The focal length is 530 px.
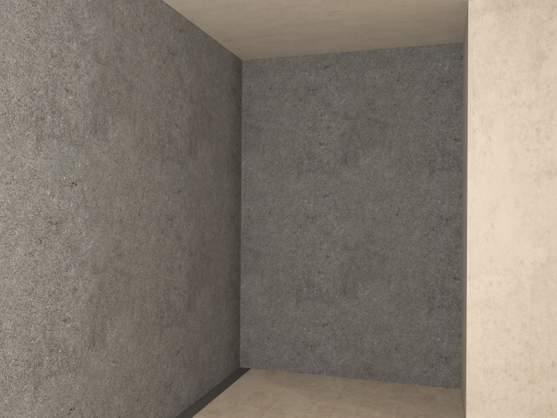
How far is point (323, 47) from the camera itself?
397cm

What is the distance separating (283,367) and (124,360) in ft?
5.78

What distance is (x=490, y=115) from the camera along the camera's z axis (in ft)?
9.97

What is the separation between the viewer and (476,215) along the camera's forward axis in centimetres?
306

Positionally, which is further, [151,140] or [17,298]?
[151,140]

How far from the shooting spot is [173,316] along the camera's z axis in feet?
10.7

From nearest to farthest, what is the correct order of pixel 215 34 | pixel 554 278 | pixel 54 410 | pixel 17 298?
pixel 17 298, pixel 54 410, pixel 554 278, pixel 215 34

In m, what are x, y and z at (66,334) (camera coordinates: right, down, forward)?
(-0.92, 0.55, 2.32)

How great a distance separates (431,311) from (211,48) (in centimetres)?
247

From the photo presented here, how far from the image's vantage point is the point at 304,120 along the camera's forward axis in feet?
13.7

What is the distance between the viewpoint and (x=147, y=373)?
2971 mm

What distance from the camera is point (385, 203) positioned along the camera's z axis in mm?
3999

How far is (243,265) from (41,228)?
2298mm

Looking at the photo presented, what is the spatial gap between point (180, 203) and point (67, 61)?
1230 millimetres

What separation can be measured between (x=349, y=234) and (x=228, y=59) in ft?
5.33

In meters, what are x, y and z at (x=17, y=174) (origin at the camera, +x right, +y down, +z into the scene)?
(-1.00, -0.13, 2.04)

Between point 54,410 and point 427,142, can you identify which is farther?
point 427,142

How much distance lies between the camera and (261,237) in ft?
14.1

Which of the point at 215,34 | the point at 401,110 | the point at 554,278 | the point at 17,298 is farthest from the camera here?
the point at 401,110

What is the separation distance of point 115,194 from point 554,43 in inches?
98.6

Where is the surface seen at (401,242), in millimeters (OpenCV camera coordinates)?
(916, 252, 3962)

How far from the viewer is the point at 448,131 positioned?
3868 mm

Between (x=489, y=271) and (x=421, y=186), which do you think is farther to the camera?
(x=421, y=186)
